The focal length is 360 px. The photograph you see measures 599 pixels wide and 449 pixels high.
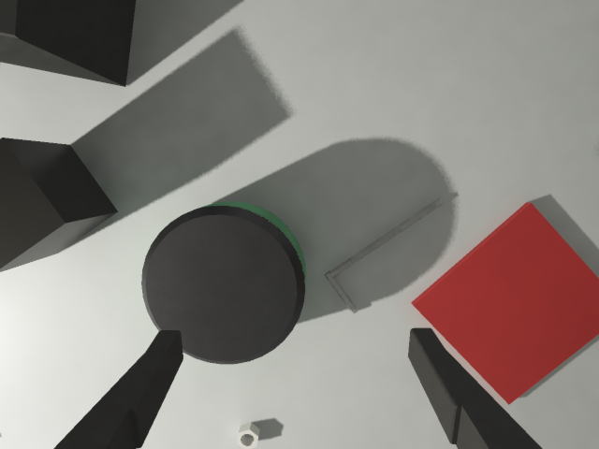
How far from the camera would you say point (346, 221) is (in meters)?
0.211

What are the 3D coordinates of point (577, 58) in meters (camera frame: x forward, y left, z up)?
(0.194, -0.149, 0.089)

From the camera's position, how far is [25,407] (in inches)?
9.26

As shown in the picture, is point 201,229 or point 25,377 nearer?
point 201,229

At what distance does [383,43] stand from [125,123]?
15.0cm

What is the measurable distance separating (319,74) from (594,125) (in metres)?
0.154

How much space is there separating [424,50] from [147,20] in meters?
0.152

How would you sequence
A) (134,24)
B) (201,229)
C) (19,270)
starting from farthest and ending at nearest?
(19,270), (134,24), (201,229)

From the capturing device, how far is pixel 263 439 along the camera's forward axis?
9.19 inches

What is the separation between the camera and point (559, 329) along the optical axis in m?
0.212

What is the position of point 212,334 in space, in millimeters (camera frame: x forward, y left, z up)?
(186, 45, -57)

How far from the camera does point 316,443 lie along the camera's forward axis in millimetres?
233

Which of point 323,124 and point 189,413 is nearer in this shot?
point 323,124

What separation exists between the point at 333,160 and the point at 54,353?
212mm

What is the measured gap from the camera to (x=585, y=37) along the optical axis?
0.192 meters

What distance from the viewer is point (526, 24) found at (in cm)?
19.2

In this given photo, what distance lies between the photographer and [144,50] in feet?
0.657

